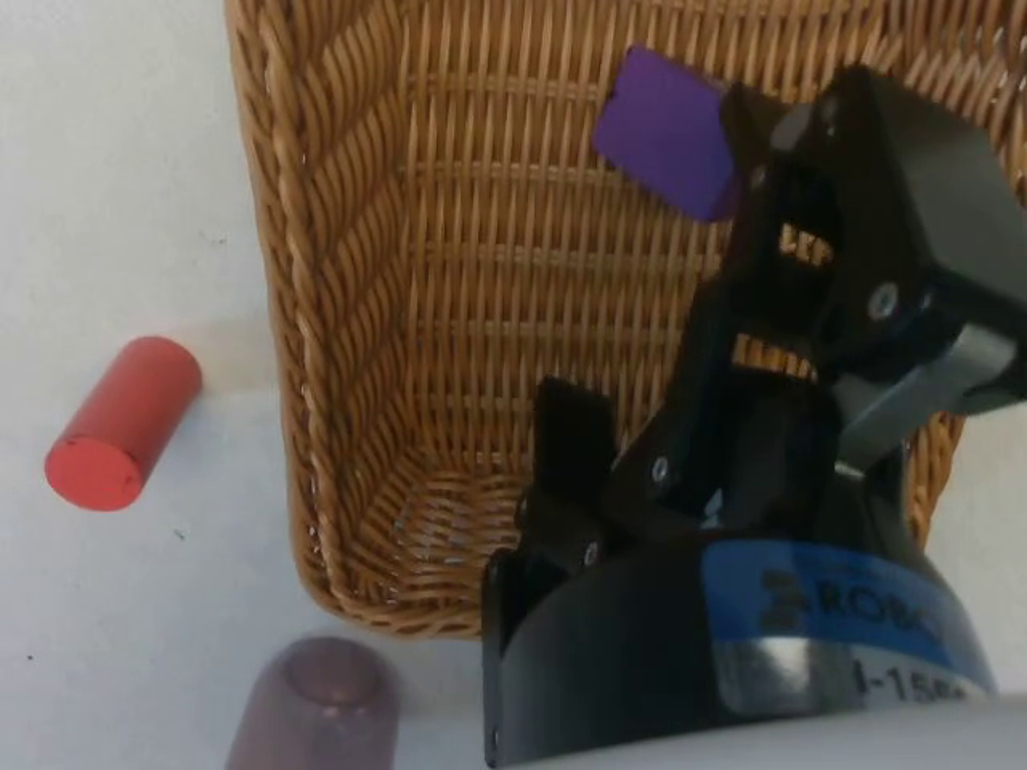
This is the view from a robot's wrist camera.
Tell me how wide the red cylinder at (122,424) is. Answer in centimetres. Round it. 3 cm
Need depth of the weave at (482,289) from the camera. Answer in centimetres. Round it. 31 cm
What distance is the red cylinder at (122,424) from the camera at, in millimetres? 302 mm
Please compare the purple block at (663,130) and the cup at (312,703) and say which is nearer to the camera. The purple block
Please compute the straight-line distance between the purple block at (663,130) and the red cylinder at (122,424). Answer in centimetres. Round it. 18 cm
